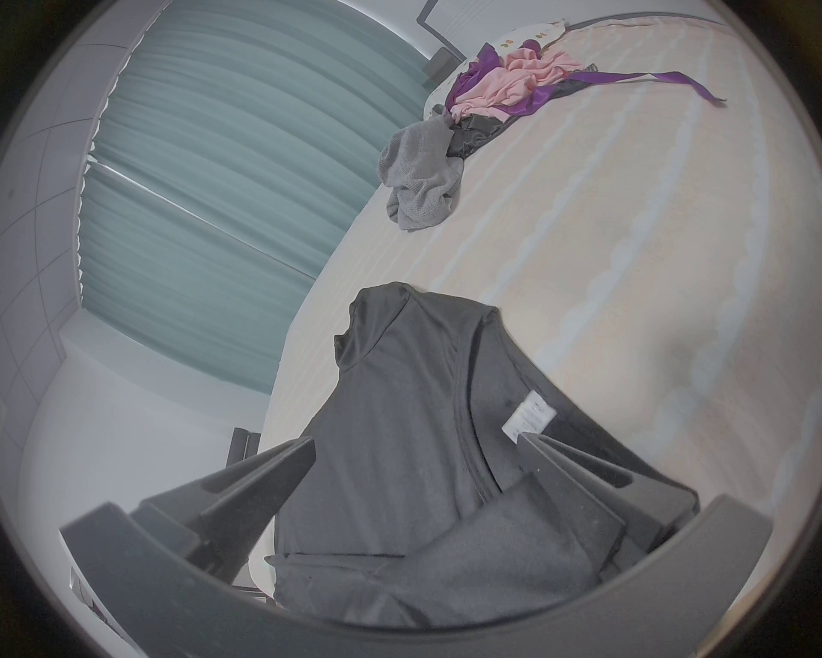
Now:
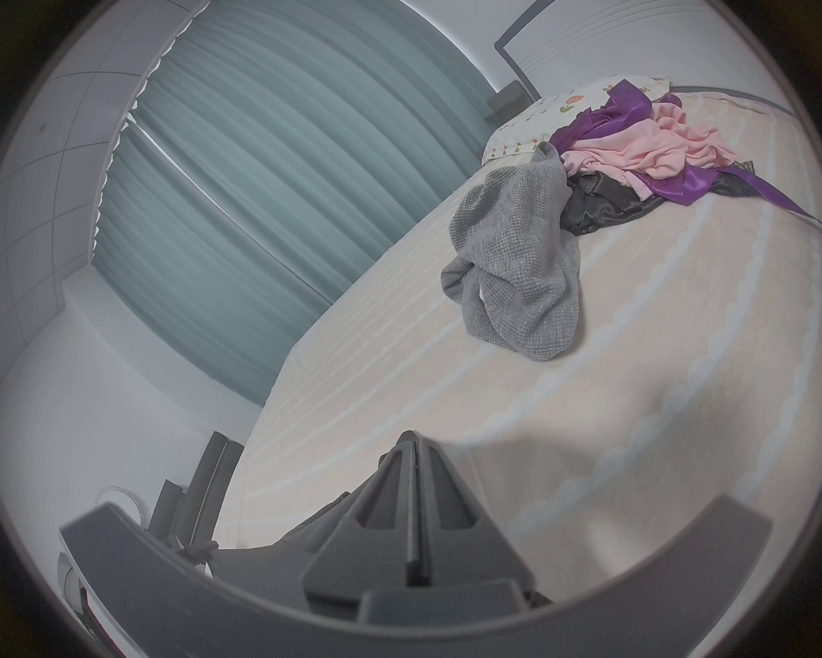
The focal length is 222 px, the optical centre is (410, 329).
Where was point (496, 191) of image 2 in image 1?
[397, 144]
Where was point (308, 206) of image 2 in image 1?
[279, 196]
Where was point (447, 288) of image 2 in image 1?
[392, 216]
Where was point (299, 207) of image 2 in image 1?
[271, 200]
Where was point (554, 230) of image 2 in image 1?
[438, 157]
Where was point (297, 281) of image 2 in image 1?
[283, 266]
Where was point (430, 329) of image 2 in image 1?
[386, 244]
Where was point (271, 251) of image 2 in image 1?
[254, 244]
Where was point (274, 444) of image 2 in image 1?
[291, 386]
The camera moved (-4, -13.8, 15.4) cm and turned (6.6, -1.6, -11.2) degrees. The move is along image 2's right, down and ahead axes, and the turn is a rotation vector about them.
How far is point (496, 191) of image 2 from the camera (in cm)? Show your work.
Match in image 1: (397, 144)
Lens distortion: too large to triangulate
Estimated depth ~ 18.9 cm
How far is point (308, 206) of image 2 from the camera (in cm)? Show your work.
Match in image 1: (279, 196)
Lens distortion: too large to triangulate
Estimated depth ~ 118.3 cm
